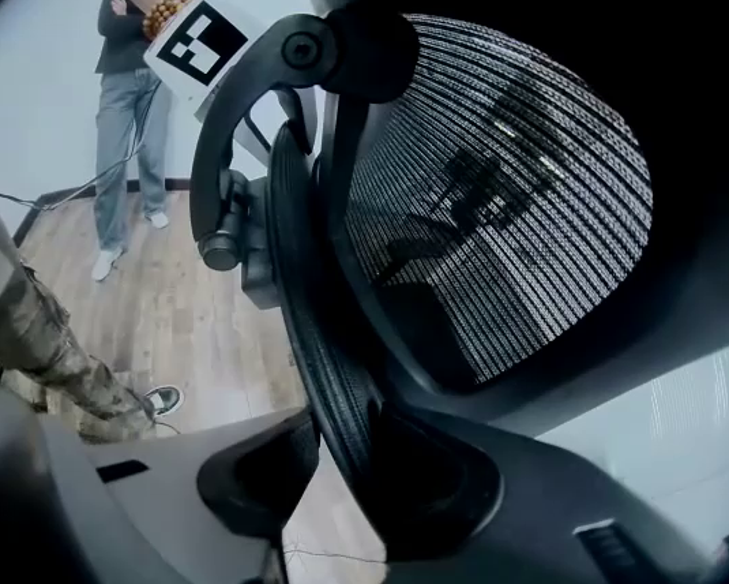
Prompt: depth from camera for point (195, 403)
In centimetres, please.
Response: 59.2

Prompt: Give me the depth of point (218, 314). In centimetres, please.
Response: 82.7

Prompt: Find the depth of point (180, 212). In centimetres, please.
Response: 100.1

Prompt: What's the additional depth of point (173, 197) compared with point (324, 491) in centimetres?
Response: 40.7

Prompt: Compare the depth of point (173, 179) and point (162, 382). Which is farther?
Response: point (173, 179)

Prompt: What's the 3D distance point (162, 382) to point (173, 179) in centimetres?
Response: 136.5

